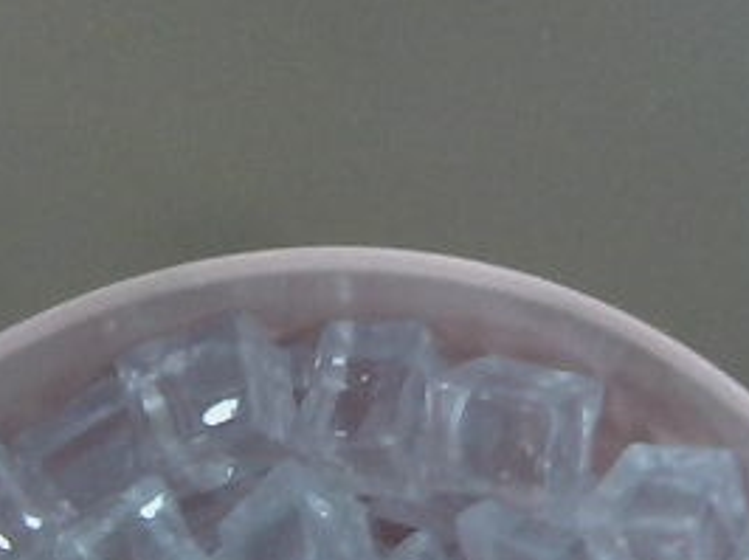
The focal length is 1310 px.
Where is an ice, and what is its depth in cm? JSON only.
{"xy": [511, 426], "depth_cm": 21.7}
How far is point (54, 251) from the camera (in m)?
0.284
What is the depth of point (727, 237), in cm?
30.1
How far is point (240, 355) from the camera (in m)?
0.212
